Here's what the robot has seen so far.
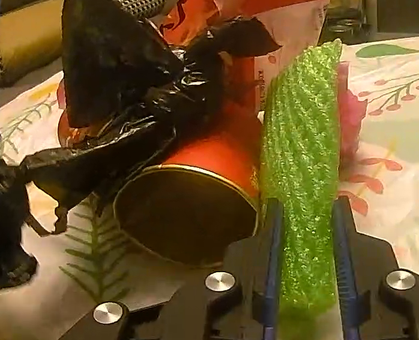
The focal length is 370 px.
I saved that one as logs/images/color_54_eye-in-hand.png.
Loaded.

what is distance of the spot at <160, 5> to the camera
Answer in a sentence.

The depth is 207 cm.

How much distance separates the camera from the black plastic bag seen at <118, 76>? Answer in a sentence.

Its depth is about 20 cm.

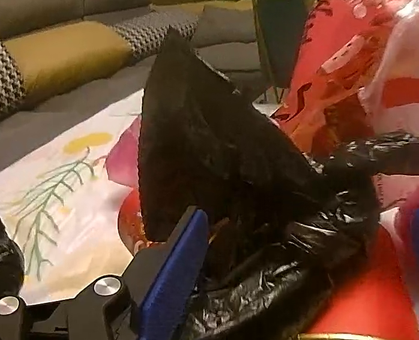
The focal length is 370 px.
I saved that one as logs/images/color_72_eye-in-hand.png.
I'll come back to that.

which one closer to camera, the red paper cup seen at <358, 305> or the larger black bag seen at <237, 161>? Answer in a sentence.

I'd say the red paper cup.

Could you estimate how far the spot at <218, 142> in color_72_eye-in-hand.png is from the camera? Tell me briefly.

Somewhere near 14 cm.

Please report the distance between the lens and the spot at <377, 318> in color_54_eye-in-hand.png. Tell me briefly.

7 cm or so.

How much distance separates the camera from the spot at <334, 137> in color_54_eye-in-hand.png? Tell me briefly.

Depth: 14 cm.

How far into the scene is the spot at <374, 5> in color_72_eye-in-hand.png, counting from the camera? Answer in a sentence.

That's 15 cm.

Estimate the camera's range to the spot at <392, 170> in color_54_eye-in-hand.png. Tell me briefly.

Estimated at 18 cm.

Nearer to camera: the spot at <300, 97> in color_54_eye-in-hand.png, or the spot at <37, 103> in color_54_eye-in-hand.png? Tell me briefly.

Should be the spot at <300, 97> in color_54_eye-in-hand.png.

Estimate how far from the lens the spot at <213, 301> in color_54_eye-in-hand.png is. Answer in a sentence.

It's about 8 cm away.

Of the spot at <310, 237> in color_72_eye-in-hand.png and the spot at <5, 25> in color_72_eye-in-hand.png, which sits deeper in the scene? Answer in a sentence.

It's the spot at <5, 25> in color_72_eye-in-hand.png.

